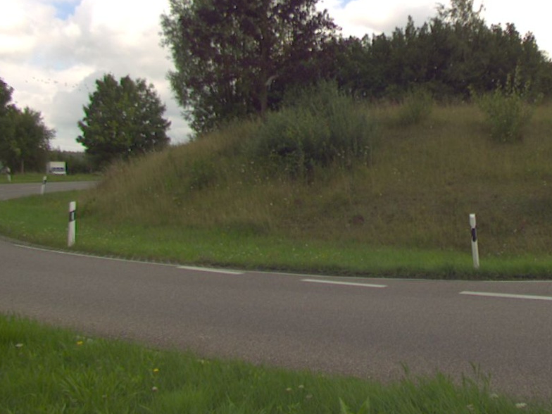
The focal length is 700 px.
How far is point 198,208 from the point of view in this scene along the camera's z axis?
21.2 meters

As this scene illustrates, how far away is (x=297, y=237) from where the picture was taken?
1768 cm

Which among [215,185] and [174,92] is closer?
[215,185]

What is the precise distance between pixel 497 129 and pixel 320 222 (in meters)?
6.61

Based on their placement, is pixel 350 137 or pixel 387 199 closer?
pixel 387 199

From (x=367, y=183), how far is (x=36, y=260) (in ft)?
29.2

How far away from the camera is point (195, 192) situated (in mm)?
22295

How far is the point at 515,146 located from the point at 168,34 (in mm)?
19240

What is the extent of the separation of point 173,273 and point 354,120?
9.96m

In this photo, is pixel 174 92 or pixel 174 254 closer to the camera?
pixel 174 254

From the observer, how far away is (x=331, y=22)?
23335mm

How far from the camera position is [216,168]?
22727mm

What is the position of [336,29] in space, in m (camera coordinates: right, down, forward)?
(2.07, -5.87, 23.51)

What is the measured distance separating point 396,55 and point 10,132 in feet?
136

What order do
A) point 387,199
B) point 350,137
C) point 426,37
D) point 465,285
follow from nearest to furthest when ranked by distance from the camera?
1. point 465,285
2. point 387,199
3. point 350,137
4. point 426,37

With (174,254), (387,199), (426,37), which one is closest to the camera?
(174,254)

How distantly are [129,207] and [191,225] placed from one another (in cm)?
463

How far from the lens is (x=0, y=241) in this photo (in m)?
18.8

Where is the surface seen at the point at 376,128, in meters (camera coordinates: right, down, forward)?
(3.11, -2.34, 21.37)

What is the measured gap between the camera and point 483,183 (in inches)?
729

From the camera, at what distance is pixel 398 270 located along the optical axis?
12630mm

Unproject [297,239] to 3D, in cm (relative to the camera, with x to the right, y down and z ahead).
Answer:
(57, 79, 1760)

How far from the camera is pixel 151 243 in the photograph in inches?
755
